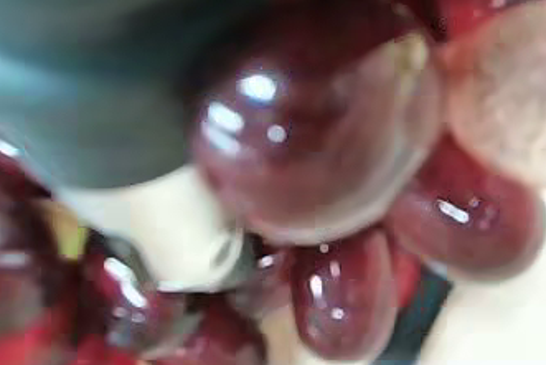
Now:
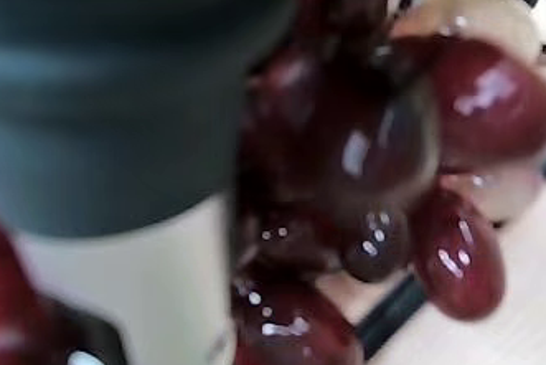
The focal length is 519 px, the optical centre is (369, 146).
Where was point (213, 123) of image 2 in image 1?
on the gripper
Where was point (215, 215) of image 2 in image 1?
on the gripper
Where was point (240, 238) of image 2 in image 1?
on the gripper
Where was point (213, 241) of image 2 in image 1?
on the gripper
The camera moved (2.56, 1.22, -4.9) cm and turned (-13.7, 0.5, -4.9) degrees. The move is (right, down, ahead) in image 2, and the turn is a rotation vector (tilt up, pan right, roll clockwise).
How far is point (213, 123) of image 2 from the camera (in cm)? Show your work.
Match in image 1: it moves with the camera, so can't triangulate
Depth by eye ≈ 6.0 cm
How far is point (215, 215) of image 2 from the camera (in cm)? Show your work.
Match in image 1: it moves with the camera, so can't triangulate
Depth by eye ≈ 6.9 cm
